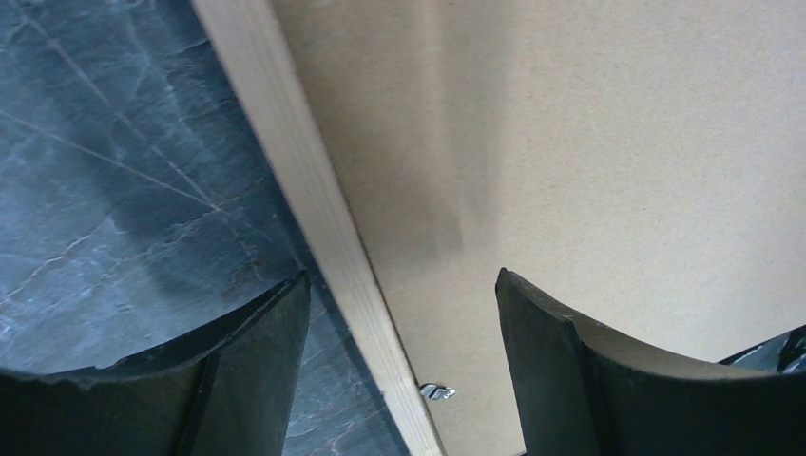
(1) In the left-right direction, how far is the small metal clip seen at (431, 391) from the fingers? Measure in centimetres.
Solution: 1.3 cm right
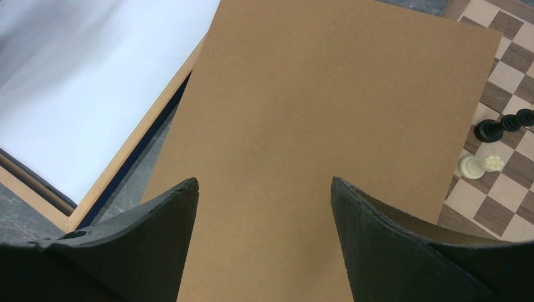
(2) In the left-right direction, how far is the chessboard seen at (488, 207) from the fingers? Measure in centimetres.
Solution: 23.2 cm right
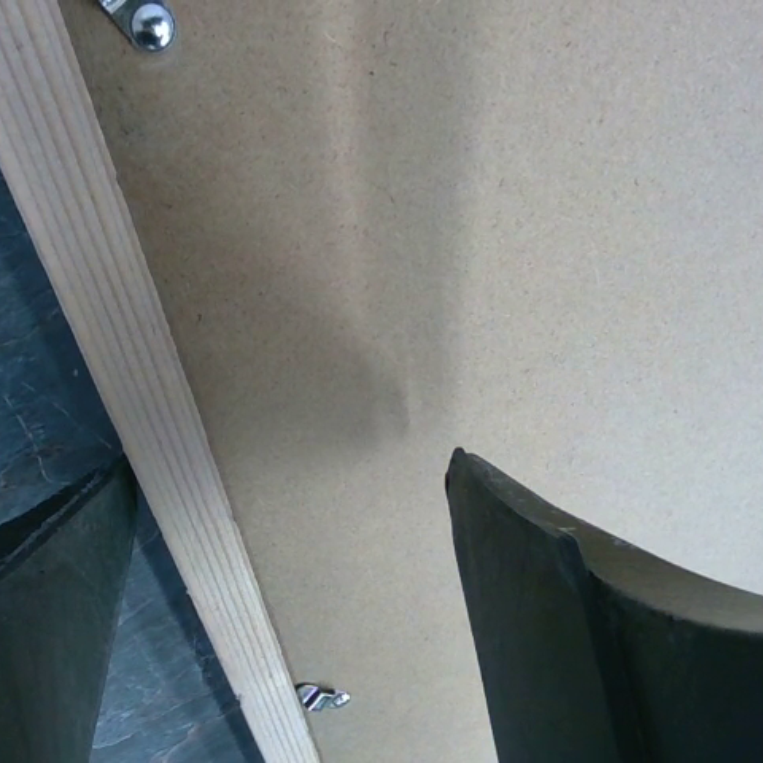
(3) In the left-right direction, how far is the small metal clip seen at (153, 40) from the fingers? Measure in centimetres.
Solution: 2.1 cm left
